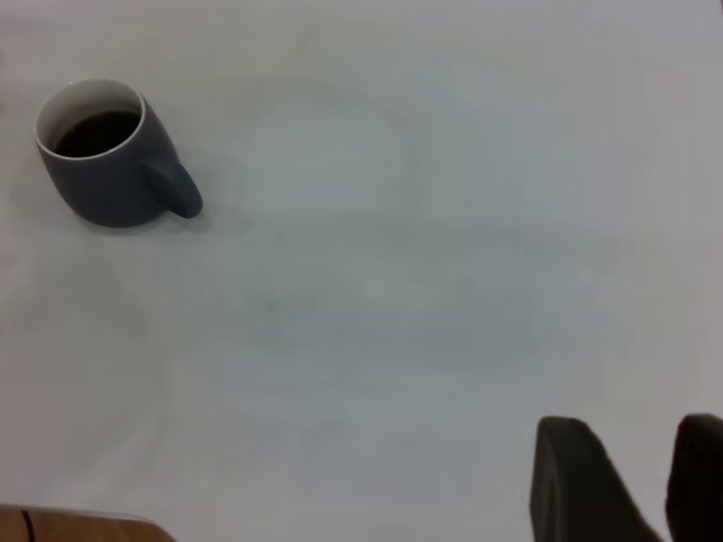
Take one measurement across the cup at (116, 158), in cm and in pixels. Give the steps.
True size ≈ 9.5 cm
Opposite edges: (57, 191), (165, 132)
Size in the image = √((165 - 57)² + (191 - 132)²) = 123 px
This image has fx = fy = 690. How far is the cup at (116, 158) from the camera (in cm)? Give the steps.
Depth = focal length × true size / size in the image = 690 × 9.5 / 123 = 53.3 cm
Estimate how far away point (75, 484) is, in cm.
46.1
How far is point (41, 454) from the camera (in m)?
0.47
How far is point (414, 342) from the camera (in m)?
0.52
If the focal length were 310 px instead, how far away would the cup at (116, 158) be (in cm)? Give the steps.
Depth = focal length × true size / size in the image = 310 × 9.5 / 123 = 23.9 cm
